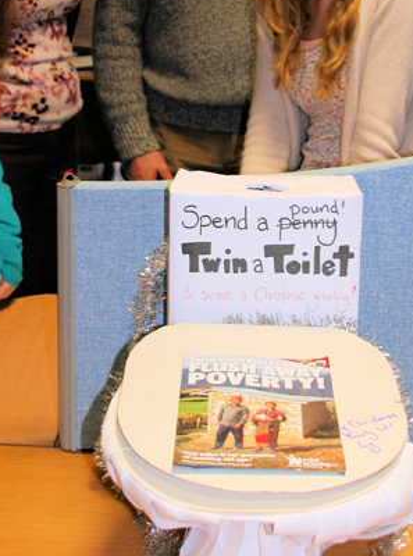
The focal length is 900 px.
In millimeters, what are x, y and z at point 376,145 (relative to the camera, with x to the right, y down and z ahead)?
(267, -209, 1394)

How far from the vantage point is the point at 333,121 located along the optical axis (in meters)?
1.53

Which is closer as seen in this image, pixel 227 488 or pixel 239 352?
pixel 227 488

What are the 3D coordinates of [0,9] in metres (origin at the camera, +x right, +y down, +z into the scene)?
(-0.38, -0.49, 1.60)

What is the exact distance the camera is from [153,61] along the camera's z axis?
2.02 meters

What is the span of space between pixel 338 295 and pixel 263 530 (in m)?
0.31

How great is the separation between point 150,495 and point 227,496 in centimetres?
6

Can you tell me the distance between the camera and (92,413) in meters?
1.12

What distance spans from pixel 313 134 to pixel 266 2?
262mm

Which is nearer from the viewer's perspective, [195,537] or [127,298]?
[195,537]

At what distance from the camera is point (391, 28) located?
142 centimetres

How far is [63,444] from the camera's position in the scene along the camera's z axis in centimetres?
115

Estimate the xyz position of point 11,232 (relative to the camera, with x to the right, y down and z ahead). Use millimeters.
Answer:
(-354, -83, 1644)

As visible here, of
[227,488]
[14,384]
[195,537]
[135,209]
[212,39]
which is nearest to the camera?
[227,488]

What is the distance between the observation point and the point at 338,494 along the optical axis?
0.71 meters

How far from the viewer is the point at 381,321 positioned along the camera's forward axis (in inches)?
41.8

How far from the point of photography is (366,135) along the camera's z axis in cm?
141

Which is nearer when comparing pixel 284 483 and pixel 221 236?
pixel 284 483

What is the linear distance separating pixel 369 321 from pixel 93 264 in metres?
0.33

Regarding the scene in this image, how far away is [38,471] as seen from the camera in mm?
1109

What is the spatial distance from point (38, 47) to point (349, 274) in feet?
4.10

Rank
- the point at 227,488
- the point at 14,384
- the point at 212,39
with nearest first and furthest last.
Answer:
the point at 227,488 < the point at 14,384 < the point at 212,39

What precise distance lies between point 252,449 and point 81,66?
3.36 meters
